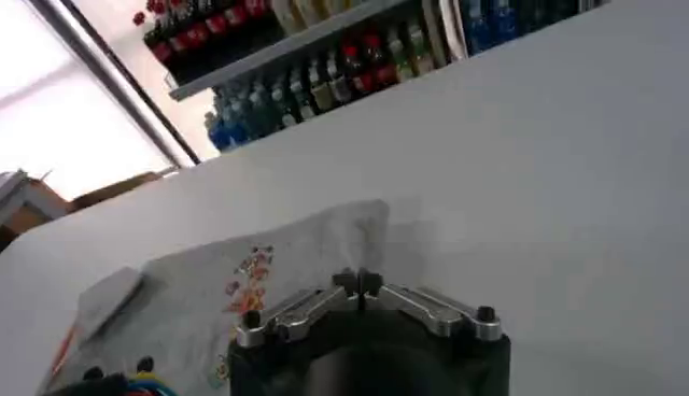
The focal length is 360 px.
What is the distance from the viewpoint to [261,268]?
30.6 cm

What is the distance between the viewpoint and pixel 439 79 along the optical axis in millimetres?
417

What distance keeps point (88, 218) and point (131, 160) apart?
1950 mm

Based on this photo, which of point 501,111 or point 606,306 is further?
point 501,111

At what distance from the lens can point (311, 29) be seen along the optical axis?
108.0cm

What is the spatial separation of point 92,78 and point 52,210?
1126mm

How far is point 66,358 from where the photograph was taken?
322mm

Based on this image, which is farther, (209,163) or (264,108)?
(264,108)

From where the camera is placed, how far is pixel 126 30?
169.6 centimetres

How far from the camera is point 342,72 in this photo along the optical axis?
1.195 metres

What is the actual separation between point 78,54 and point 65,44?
0.072 m

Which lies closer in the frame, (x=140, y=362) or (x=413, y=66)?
(x=140, y=362)

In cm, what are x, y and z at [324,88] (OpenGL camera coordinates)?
(-8.2, 39.2, -120.8)

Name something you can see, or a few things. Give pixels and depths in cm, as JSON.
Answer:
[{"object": "shirt", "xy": [248, 291], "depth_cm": 29.3}]

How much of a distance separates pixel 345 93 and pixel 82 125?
5.763 ft

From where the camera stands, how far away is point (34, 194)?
1.058 metres

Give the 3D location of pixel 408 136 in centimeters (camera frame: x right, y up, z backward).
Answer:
(6.0, 6.9, -36.1)

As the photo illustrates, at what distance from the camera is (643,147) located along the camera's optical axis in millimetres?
243
